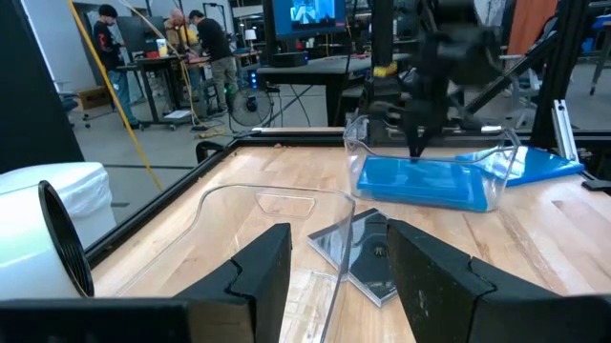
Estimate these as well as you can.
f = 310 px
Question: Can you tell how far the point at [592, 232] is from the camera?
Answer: 40.8 cm

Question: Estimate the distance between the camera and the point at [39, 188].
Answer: 23.7 cm

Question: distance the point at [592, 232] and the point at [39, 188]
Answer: 61.5 cm

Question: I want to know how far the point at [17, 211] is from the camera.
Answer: 21.8 cm

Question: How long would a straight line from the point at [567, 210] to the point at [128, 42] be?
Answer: 432.2 cm

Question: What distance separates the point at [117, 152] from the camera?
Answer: 321.3 cm

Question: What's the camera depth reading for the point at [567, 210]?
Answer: 45.8 cm

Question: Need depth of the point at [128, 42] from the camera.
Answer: 359.6 cm

